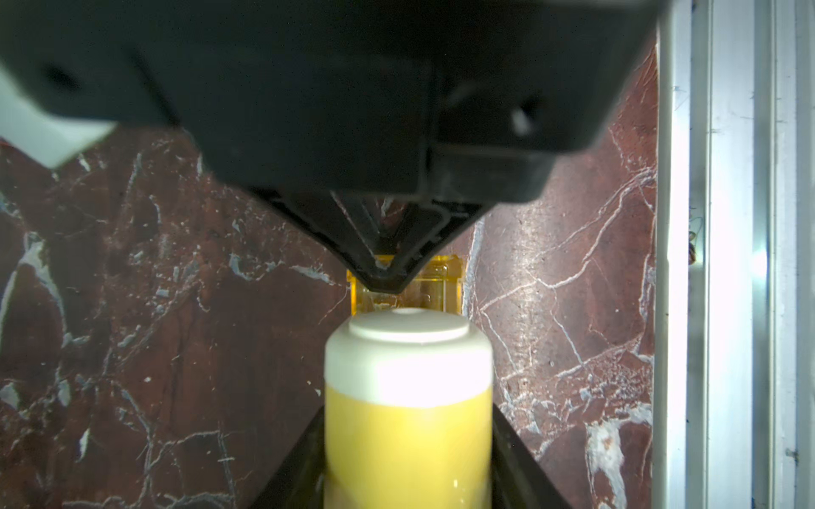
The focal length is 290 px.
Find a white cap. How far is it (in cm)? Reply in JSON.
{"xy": [411, 357], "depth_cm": 6.4}
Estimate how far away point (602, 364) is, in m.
0.143
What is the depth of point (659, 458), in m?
0.140
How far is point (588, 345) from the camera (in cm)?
14.4
